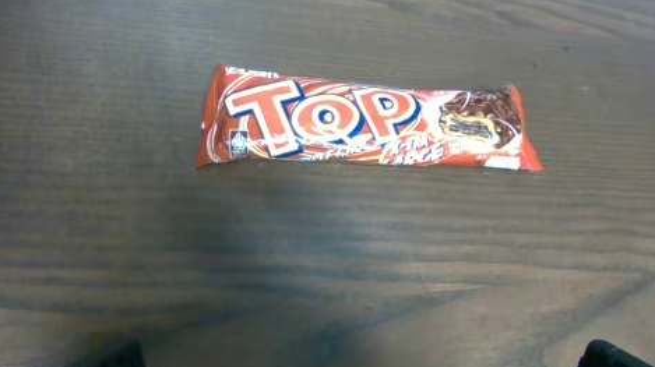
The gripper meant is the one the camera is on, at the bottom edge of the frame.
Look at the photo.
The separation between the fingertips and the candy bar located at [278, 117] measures 0.138 meters.
